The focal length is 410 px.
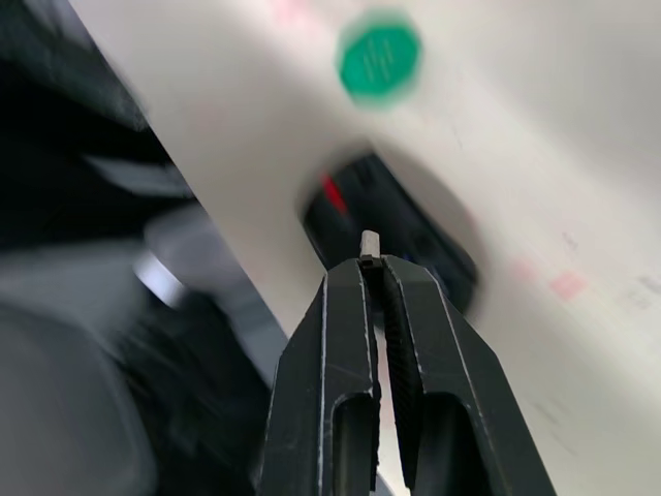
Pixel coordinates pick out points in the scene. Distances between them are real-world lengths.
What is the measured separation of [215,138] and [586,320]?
0.756 ft

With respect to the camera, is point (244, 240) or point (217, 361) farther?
point (217, 361)

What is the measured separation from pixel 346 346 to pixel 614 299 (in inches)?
6.25

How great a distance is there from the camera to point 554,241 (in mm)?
179

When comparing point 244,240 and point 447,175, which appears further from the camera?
point 244,240

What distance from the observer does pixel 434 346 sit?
6.4cm

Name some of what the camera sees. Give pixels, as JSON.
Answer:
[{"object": "receiver", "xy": [370, 243]}]

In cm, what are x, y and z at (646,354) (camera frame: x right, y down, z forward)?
(13.1, 4.7, 16.3)

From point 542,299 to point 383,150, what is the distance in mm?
106

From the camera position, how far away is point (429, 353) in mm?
63

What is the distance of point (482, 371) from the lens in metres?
0.062

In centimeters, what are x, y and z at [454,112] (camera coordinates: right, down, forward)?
(6.3, -6.4, 19.9)

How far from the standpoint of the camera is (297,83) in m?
0.237

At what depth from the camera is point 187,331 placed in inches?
14.96

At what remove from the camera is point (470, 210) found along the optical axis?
19.5 centimetres

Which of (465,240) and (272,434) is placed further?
(465,240)

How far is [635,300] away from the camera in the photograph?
6.50 inches

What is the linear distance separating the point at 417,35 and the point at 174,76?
172mm
